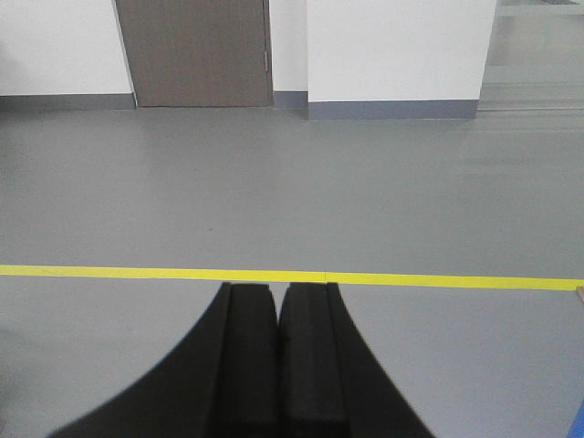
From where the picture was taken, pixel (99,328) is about 1.31 meters away.
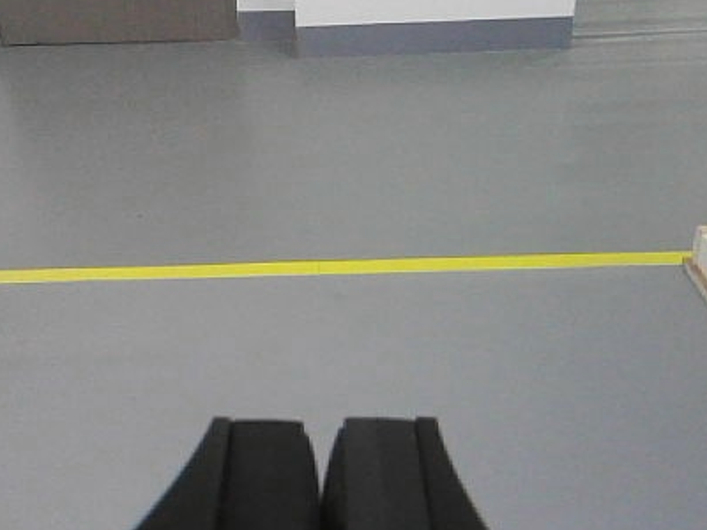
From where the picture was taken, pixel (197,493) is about 0.11 meters away.
